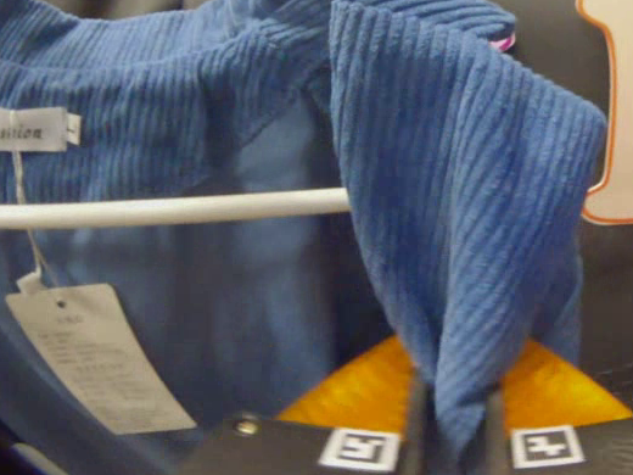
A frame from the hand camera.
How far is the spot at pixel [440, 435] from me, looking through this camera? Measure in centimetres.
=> 9.4 cm
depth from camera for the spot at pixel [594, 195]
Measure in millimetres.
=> 329 mm
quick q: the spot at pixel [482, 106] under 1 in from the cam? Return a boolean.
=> false
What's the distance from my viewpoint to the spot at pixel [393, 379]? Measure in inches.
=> 4.3 in
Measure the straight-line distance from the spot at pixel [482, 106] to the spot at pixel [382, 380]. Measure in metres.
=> 0.091 m
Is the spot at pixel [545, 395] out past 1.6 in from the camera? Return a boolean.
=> true
